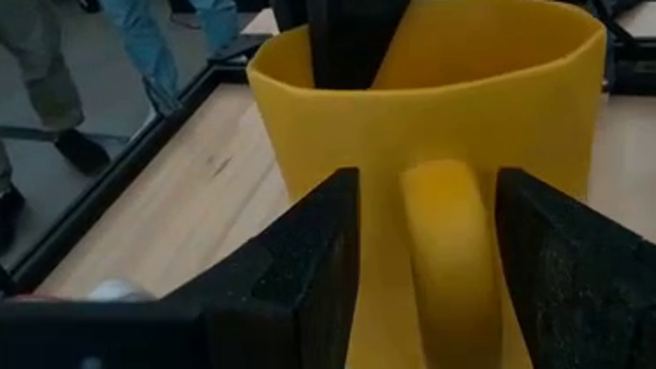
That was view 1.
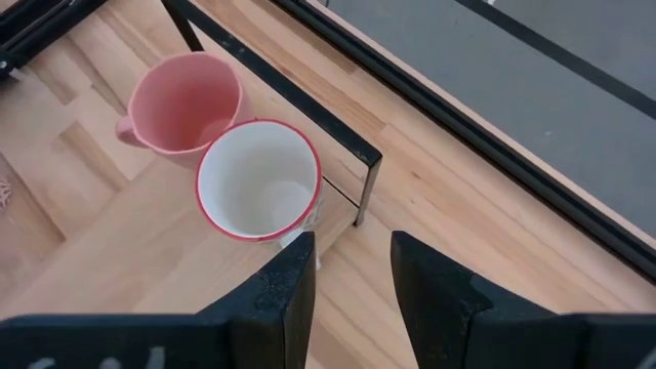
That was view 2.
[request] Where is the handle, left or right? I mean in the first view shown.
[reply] Right.
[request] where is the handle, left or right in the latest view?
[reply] Left.
